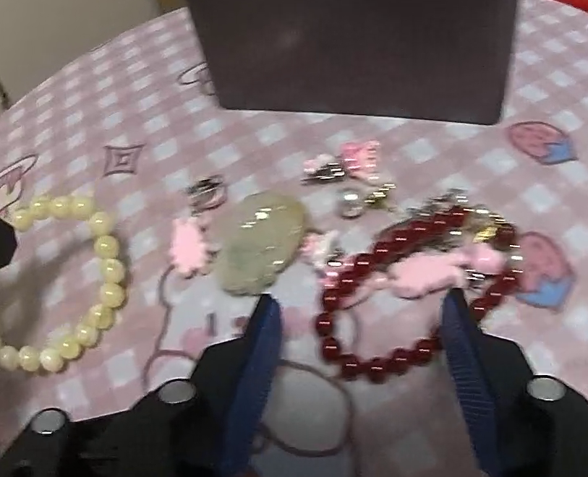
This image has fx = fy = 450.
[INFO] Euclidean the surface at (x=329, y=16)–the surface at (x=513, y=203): 10.4 cm.
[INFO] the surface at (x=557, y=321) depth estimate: 12.9 cm.
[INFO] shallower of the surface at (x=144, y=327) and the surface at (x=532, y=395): The surface at (x=532, y=395).
